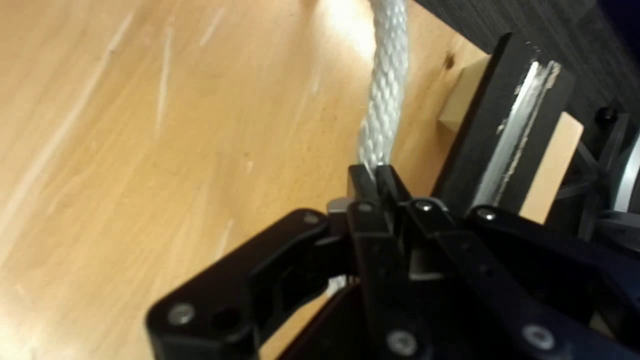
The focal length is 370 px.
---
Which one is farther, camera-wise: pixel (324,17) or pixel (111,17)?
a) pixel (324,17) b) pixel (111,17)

a

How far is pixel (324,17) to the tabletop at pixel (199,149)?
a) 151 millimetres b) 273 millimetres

a

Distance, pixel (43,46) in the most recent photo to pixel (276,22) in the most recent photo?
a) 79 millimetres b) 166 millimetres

b

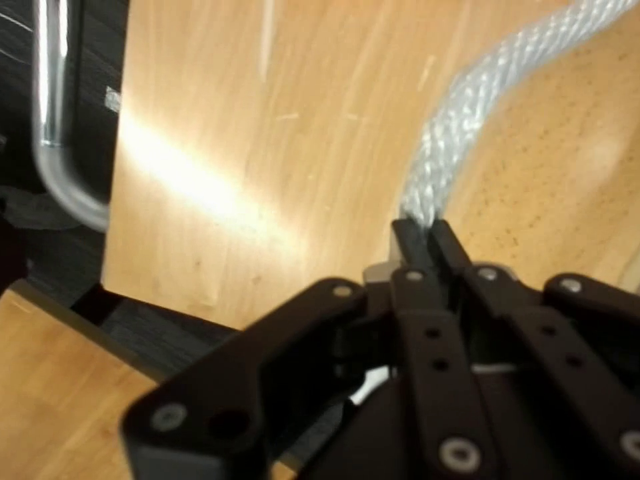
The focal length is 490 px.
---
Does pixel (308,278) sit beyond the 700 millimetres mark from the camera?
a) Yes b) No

b

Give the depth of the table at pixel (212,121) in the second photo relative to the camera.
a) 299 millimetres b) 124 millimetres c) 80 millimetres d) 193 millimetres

a

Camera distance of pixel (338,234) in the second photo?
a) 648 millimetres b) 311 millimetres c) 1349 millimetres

b

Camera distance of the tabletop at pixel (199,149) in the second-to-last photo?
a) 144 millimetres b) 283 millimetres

b

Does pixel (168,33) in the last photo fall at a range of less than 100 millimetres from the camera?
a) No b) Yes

a

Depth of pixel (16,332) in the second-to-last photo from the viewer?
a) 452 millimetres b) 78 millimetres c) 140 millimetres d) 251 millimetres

d

